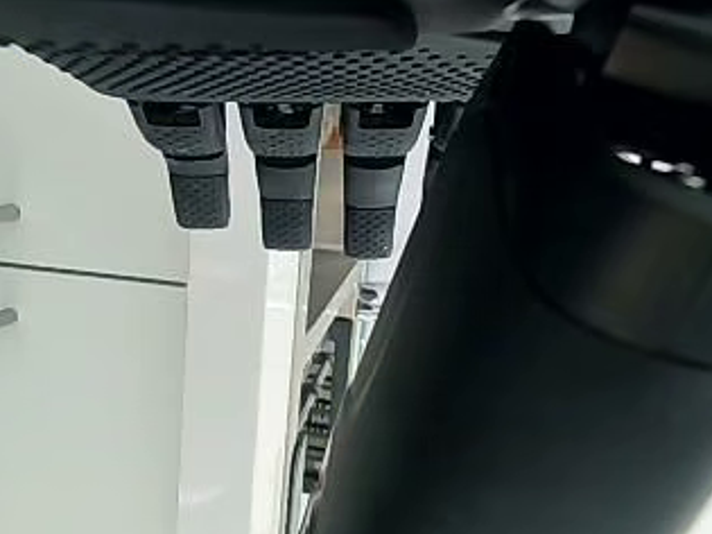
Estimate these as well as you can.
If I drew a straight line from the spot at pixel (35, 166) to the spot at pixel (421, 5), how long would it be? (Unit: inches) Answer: about 15 in
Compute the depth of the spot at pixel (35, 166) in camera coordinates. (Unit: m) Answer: about 0.38 m
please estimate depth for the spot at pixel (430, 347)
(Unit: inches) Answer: about 3 in
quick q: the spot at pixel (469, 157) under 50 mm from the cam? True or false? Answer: false
